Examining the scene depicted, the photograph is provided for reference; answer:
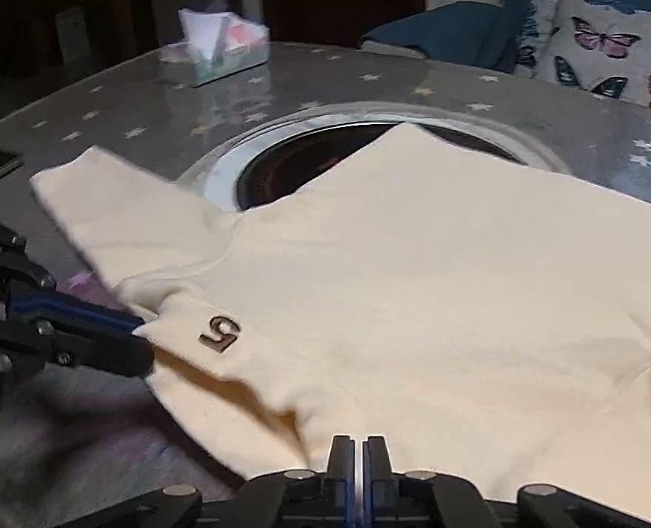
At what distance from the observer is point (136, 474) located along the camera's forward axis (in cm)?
21.8

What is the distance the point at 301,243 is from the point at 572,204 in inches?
7.69

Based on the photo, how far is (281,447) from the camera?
204 mm

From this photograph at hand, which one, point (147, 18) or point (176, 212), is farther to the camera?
point (147, 18)

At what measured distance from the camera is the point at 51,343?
0.175 m

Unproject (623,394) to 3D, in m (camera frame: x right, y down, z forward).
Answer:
(0.130, 0.055, 0.210)

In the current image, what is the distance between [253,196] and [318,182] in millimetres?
52

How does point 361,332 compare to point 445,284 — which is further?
point 445,284

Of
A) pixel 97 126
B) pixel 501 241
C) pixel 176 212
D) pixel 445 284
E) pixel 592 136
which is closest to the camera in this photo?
pixel 445 284

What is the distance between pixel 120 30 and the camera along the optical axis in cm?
204.8

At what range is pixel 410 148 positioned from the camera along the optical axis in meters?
0.453

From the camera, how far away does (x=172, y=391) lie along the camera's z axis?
0.691 ft

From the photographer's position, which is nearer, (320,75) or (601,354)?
(601,354)

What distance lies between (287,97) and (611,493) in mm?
520

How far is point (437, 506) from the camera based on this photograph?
0.279 feet

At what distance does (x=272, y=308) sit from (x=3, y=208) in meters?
0.316

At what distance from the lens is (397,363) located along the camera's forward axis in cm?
25.2

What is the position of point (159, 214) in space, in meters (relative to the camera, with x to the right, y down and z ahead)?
(-0.122, -0.038, 0.391)

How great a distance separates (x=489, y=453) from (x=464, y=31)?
1.541 metres

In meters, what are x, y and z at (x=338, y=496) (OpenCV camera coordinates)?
(0.002, 0.045, 0.100)

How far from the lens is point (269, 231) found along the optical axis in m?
0.364

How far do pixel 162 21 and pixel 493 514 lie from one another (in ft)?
10.659

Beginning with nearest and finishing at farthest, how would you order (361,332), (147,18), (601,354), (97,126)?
(601,354)
(361,332)
(97,126)
(147,18)
